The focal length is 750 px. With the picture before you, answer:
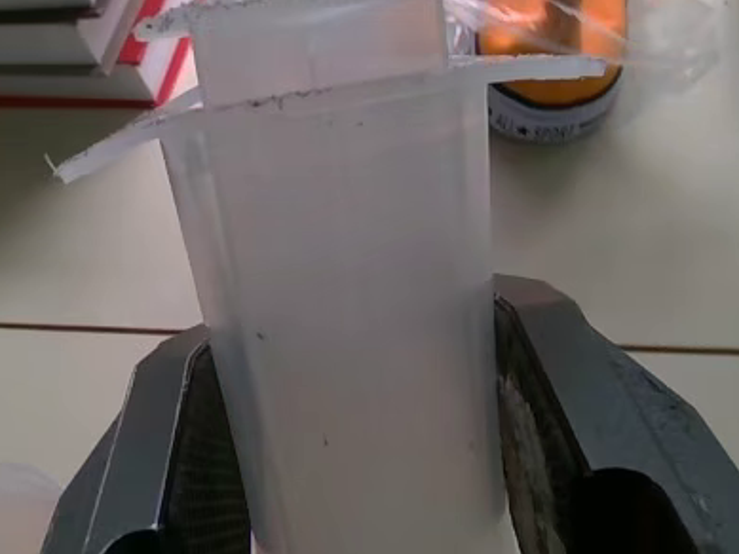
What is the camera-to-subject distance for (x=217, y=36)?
0.236 feet

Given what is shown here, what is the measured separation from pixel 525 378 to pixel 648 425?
1.3cm

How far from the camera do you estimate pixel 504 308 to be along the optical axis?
84mm

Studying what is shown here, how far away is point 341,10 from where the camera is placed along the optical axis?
73 mm

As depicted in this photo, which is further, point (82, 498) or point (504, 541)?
point (504, 541)

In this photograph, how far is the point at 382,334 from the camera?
0.266 feet

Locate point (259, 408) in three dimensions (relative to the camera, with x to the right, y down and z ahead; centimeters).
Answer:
(-1.2, 1.5, 8.3)

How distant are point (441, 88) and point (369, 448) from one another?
0.039 meters

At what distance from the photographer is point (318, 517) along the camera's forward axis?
0.281ft

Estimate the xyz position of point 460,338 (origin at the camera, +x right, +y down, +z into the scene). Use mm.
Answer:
(10, 7, 83)

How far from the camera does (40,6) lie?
29.6cm

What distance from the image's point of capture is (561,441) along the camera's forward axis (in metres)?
0.067

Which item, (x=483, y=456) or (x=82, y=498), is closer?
(x=82, y=498)

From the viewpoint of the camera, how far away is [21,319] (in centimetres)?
29.6

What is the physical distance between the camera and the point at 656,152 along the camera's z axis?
26.3 cm

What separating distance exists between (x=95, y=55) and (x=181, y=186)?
264 mm

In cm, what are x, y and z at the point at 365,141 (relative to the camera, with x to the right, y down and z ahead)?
(-0.1, -1.3, 7.5)

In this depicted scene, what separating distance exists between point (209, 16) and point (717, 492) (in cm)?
6.1

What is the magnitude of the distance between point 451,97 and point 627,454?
0.037 m

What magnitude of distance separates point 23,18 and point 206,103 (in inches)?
10.77

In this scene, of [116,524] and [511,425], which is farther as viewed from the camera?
[511,425]
